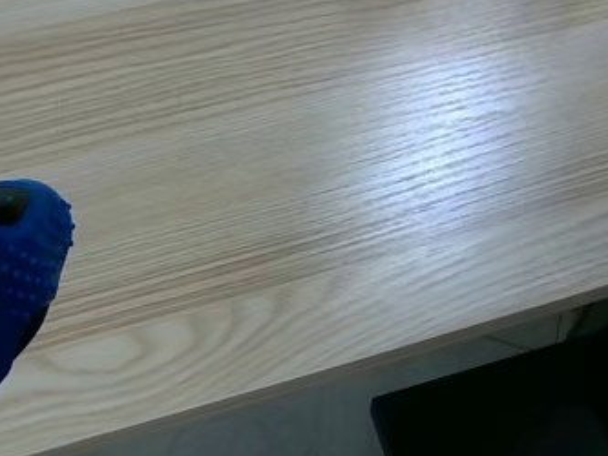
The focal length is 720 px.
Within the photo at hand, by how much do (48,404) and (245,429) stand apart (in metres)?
0.675

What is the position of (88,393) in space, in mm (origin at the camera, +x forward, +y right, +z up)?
(259, -77, -59)

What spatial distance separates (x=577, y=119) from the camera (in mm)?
305

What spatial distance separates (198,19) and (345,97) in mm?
85

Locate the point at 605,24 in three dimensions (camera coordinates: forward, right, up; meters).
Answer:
(0.329, 0.140, 0.095)

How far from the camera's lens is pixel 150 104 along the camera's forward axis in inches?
12.48

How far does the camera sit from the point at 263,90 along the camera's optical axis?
1.043 ft

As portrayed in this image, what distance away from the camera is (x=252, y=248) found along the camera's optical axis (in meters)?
0.283

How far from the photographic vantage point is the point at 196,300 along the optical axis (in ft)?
0.898

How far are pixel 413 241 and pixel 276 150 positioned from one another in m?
0.070

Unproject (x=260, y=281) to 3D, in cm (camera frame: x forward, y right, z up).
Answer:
(27.6, -1.7, -2.0)

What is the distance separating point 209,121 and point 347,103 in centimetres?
6.1

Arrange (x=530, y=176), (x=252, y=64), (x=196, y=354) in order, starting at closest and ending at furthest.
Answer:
(x=196, y=354) → (x=530, y=176) → (x=252, y=64)

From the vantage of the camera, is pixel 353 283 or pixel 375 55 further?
pixel 375 55

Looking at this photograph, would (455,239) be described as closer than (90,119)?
Yes

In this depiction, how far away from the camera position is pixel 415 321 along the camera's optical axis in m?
0.266

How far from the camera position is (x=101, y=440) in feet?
0.843

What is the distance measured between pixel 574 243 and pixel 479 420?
0.738 feet

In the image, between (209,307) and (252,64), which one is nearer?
(209,307)

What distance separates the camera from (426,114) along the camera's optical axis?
0.309 metres

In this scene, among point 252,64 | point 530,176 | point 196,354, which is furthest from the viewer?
point 252,64

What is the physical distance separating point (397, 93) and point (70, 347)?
171mm

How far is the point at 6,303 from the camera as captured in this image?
9.7cm
